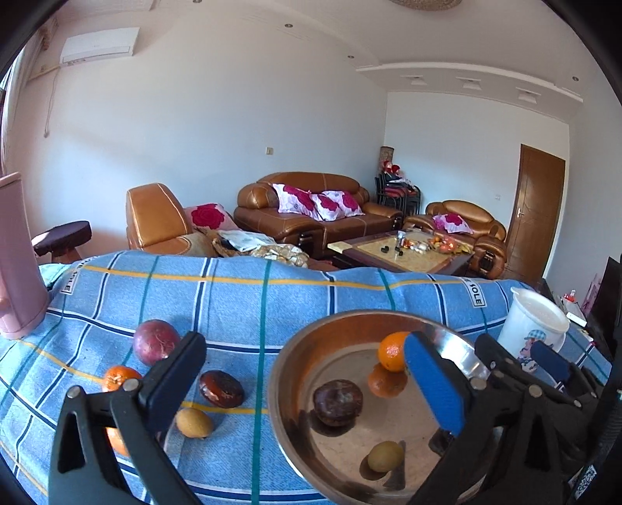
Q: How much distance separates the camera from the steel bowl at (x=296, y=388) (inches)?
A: Approximately 7.5 in
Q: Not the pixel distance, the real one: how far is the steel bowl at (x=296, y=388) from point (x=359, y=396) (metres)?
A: Approximately 0.055 m
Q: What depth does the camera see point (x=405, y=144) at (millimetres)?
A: Approximately 3687 mm
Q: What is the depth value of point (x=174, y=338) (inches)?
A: Approximately 7.8 in
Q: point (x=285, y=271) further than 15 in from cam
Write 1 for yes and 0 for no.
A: 0
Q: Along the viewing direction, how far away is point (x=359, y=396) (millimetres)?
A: Approximately 174 mm
